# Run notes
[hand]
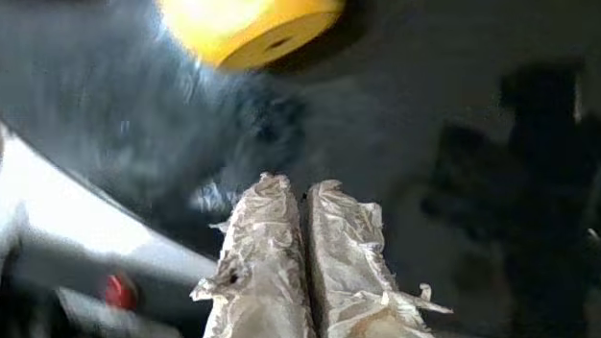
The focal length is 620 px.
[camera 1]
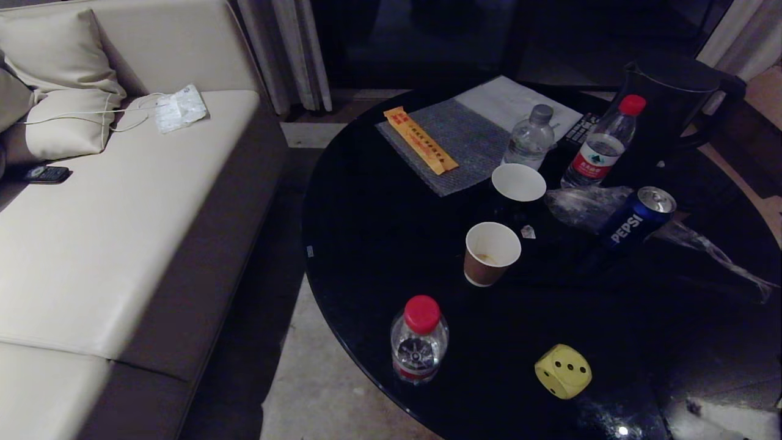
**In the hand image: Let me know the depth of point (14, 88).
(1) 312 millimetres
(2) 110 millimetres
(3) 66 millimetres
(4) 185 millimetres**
(1)

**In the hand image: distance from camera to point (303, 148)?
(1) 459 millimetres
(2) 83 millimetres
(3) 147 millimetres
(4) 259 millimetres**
(4)

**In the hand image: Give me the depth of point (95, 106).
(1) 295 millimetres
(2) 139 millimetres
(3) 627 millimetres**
(1)

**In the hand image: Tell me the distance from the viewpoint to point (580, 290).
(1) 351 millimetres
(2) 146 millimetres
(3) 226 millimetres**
(3)

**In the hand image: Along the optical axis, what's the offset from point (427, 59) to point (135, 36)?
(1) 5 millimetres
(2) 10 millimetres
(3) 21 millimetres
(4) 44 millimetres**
(4)

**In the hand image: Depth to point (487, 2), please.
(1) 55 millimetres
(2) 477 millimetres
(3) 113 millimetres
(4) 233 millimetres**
(4)

